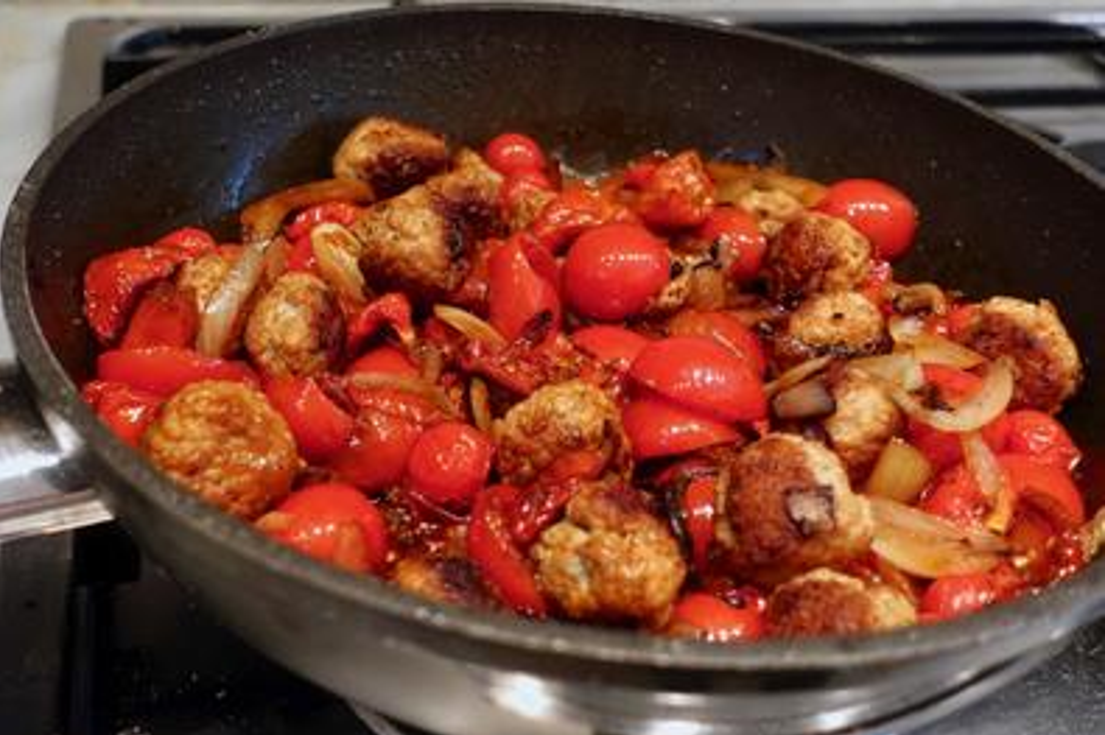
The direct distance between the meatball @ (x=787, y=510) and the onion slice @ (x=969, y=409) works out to 0.08 m.
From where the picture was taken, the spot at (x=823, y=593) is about 0.46 m away.
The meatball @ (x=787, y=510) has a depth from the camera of 0.47 m.
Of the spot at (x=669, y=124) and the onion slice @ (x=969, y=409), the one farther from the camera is the spot at (x=669, y=124).
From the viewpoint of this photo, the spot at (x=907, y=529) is 0.50 m away.
